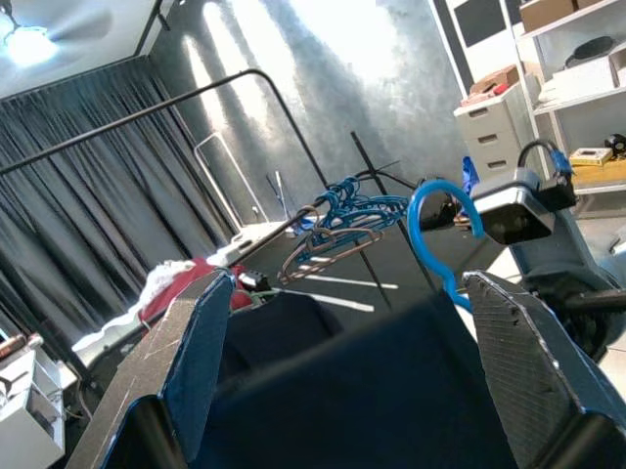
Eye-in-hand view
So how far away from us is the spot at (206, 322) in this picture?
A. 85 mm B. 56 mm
A
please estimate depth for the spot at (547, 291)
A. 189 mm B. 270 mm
B
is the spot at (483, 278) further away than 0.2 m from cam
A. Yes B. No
B
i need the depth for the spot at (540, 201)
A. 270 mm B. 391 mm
A
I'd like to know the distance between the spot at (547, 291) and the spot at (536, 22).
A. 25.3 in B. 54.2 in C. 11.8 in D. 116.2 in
B
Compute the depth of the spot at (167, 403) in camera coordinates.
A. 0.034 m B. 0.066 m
B
